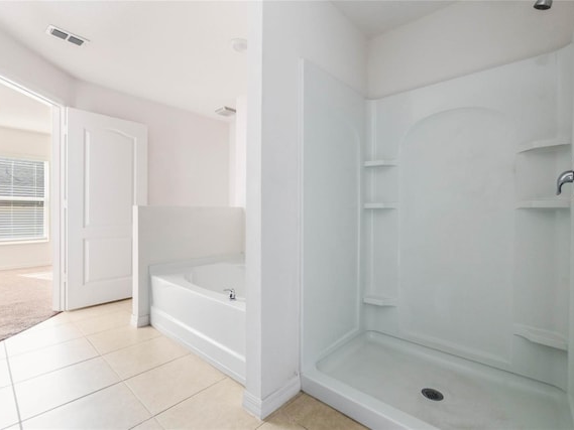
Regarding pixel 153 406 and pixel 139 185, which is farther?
pixel 139 185

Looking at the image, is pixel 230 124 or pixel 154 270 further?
pixel 230 124

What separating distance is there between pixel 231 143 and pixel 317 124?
299 cm

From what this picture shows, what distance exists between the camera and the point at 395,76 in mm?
2091

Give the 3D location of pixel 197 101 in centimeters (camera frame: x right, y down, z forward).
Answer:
(-115, -147, 368)

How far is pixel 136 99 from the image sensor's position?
11.8 feet

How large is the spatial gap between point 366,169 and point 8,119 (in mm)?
5571

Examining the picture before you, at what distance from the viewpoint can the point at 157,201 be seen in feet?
12.4

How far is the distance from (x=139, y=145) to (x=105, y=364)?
8.05ft

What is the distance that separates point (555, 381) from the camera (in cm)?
147

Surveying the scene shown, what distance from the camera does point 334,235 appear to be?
6.13 ft

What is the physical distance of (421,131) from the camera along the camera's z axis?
1969mm

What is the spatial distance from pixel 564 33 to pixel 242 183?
9.52 ft

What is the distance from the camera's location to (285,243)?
5.11 feet

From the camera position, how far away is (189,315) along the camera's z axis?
6.91ft

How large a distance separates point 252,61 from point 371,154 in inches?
45.4

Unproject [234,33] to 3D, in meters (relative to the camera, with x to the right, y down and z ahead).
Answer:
(-0.41, -1.43, 2.24)

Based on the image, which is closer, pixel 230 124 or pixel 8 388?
pixel 8 388

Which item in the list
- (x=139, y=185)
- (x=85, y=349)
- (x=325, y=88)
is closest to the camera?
(x=325, y=88)

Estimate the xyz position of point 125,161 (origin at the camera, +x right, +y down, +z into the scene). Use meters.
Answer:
(-1.88, -0.62, 3.36)

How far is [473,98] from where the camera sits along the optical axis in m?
1.72

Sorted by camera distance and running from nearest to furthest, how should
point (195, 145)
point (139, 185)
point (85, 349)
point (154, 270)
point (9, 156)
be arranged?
point (85, 349) → point (154, 270) → point (139, 185) → point (195, 145) → point (9, 156)

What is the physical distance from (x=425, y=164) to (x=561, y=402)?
4.90ft
